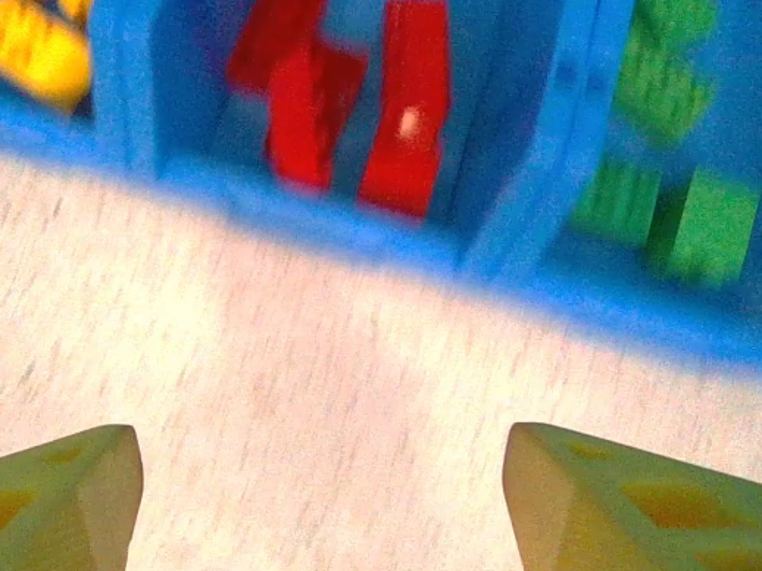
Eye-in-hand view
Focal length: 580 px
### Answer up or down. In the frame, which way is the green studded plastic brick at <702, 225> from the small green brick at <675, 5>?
down

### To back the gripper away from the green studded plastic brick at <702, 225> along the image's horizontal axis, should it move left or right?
left

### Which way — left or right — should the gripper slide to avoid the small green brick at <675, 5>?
left

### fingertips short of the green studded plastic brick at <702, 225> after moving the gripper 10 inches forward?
no

